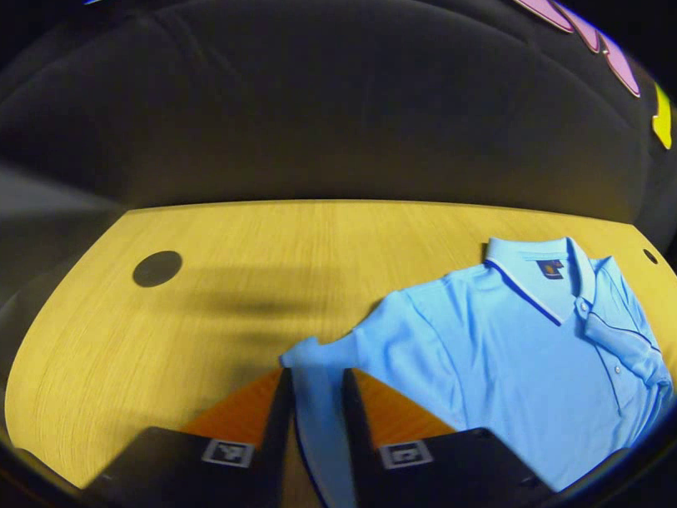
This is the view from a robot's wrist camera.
wooden table position in the image	(188, 338)
light blue polo shirt (x, y)	(521, 346)
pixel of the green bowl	Green bowl not found.
